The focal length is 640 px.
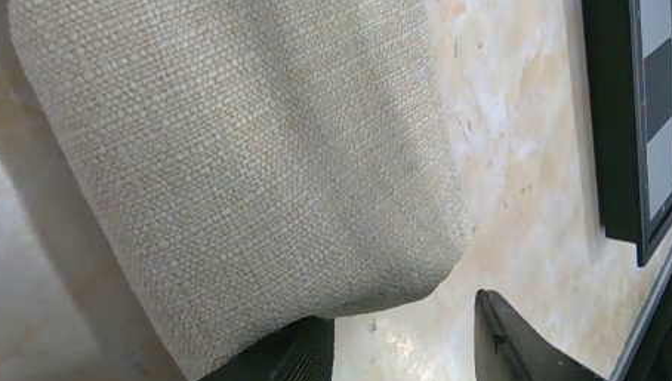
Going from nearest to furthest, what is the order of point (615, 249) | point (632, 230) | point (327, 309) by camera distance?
point (327, 309), point (632, 230), point (615, 249)

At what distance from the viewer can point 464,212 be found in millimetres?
138

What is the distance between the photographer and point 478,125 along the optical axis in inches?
7.75

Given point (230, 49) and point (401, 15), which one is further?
point (401, 15)

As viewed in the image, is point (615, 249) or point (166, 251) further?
point (615, 249)

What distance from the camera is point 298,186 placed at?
0.114 metres

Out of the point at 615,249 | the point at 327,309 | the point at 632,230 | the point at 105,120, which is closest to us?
the point at 105,120

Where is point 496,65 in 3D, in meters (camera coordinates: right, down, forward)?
(0.051, -0.040, 0.202)

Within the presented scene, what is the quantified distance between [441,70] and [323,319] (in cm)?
8.6

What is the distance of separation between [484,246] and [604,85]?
3.70 inches

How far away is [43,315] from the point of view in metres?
0.107

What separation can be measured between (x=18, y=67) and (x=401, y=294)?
0.080 meters

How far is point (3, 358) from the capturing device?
103 mm

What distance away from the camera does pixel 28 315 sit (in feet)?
0.347

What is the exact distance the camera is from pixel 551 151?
23.5cm

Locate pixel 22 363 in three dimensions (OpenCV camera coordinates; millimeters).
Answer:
(-49, 28, 106)

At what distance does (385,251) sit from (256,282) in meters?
0.027

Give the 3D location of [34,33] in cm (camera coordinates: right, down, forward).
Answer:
(-4.0, -2.1, 9.2)

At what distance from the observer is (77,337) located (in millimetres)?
112

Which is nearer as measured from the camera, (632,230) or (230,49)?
(230,49)

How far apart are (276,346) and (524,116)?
0.467ft

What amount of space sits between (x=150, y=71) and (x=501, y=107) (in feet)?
0.442

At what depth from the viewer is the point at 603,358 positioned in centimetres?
29.9
